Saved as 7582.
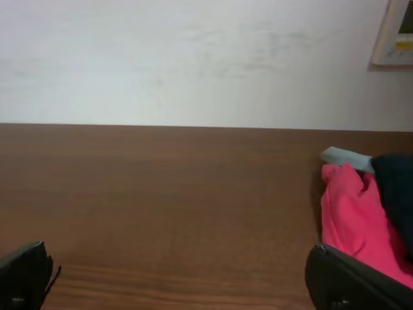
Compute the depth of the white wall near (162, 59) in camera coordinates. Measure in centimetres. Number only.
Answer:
56.0
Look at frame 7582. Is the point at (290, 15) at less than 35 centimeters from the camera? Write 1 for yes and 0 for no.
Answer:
0
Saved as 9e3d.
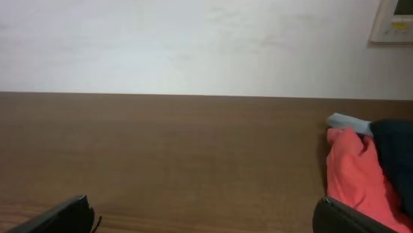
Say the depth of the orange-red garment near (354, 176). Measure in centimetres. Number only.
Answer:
32.1
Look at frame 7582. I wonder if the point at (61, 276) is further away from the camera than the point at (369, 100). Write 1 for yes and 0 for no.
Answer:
0
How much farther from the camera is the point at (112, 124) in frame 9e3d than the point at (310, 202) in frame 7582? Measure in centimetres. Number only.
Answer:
9.7
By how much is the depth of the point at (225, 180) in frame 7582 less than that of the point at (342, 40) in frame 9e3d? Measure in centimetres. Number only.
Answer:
10.8
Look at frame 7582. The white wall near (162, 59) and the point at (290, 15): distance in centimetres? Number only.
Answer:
25.2
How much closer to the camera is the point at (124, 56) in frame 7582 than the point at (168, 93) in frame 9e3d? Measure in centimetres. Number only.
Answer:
8.5
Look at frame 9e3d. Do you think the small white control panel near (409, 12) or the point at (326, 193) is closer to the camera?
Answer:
point at (326, 193)
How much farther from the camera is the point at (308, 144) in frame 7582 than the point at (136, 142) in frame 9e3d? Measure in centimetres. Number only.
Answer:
12.8
